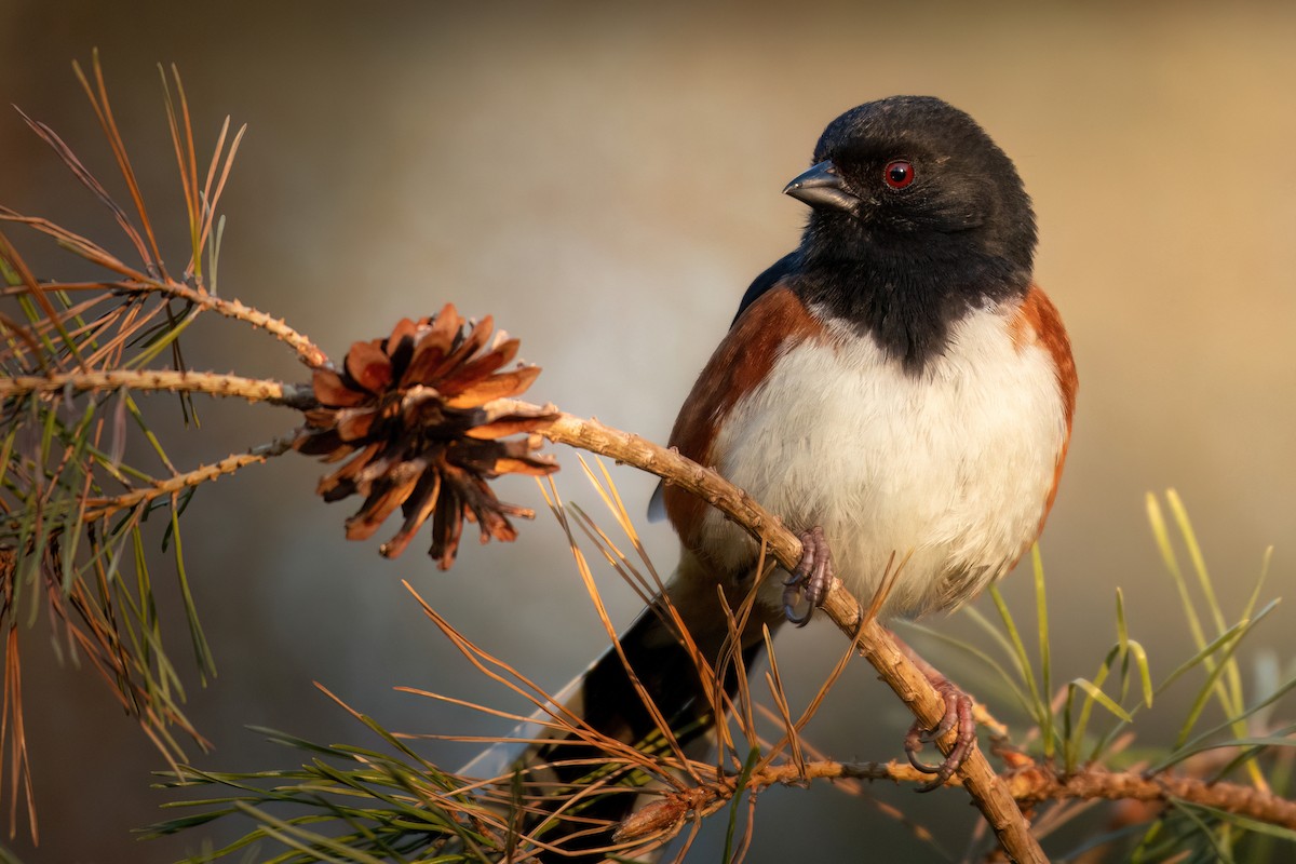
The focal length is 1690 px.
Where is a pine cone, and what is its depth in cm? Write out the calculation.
Location: (426, 430)
Edge pixels: (355, 539), (490, 319)
Size in pixels = √((490 − 355)² + (539 − 319)²) = 258 px
True size ≈ 3.8 cm
Distance = focal length × true size ÷ size in pixels = 1690 × 3.8 ÷ 258 = 24.9 cm
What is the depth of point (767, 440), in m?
0.368
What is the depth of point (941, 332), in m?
0.369
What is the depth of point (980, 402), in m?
0.364
